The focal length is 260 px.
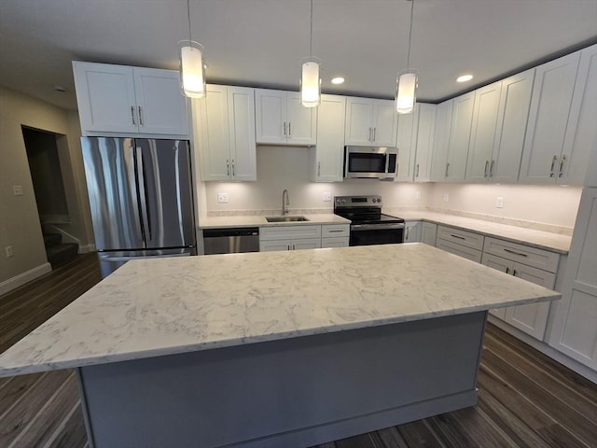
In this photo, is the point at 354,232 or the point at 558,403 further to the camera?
the point at 354,232

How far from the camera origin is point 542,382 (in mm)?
1898

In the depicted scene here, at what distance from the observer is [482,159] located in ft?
9.72

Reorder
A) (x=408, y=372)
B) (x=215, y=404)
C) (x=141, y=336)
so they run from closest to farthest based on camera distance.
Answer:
(x=141, y=336) < (x=215, y=404) < (x=408, y=372)

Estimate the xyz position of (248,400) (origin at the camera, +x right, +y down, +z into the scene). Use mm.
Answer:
(-245, 869, 1255)

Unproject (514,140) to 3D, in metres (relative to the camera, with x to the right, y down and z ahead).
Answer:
(2.21, -0.85, 2.61)

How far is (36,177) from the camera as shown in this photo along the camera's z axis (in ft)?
15.4

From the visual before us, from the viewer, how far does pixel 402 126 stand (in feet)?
11.6

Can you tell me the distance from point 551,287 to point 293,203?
2.83m

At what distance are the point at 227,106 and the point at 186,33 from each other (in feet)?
3.14

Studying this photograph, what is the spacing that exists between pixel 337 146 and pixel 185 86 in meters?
2.40

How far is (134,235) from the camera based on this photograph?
8.58ft

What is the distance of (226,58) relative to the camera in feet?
7.92

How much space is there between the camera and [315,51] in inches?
89.5

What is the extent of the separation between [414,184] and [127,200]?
3931mm

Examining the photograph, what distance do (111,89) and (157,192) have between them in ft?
3.44

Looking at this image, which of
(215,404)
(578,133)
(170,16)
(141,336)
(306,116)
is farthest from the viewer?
(306,116)

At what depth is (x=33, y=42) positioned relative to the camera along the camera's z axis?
2.15m

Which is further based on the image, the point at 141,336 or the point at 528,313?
the point at 528,313

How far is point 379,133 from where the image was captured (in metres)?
3.47

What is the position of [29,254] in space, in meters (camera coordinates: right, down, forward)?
(-3.85, 0.43, 3.65)

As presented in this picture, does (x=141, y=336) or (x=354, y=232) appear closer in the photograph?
(x=141, y=336)

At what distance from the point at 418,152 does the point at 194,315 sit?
144 inches
